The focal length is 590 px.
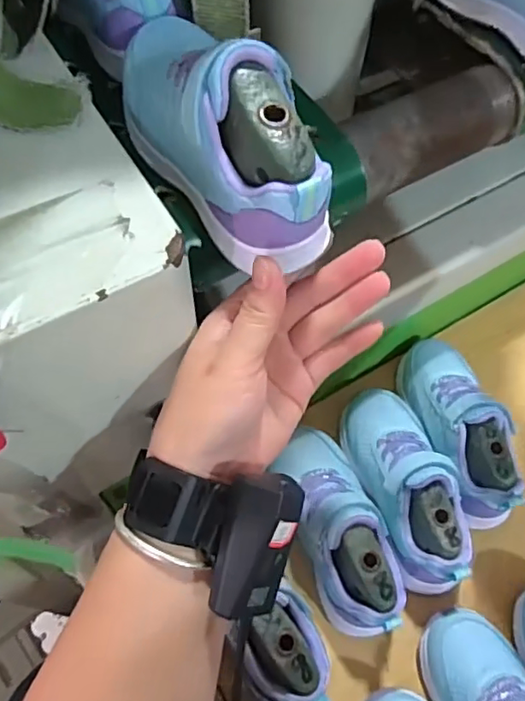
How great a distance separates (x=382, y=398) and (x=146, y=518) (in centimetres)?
27.7

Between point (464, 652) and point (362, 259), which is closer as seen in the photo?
point (362, 259)

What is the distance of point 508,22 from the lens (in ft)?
1.353

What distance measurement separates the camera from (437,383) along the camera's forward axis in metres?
0.511

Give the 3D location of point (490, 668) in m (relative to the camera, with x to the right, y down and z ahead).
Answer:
(0.162, 0.226, 0.415)

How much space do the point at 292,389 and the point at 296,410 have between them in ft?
0.041

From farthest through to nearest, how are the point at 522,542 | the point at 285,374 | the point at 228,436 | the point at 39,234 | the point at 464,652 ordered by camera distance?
the point at 522,542
the point at 464,652
the point at 285,374
the point at 228,436
the point at 39,234

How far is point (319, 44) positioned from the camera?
0.434 m

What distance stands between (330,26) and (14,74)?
23.5 centimetres

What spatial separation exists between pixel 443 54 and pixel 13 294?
45.8 cm

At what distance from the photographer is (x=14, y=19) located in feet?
1.081

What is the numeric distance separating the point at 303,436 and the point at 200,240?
0.215 m

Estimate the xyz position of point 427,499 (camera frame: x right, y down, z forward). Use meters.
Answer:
(0.123, 0.111, 0.436)

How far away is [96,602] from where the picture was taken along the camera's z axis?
0.300 metres

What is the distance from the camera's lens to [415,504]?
1.466 feet

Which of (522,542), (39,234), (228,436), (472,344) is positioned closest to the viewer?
(39,234)

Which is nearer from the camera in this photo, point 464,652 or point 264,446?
point 264,446

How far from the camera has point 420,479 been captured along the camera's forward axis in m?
0.437

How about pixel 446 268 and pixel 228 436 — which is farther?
pixel 446 268

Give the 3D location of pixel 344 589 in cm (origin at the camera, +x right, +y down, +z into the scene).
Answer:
(5.9, 17.3, 42.5)

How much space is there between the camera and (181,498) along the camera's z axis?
0.299 meters

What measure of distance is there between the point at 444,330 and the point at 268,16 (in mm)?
333

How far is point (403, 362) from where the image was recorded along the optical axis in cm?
56.1
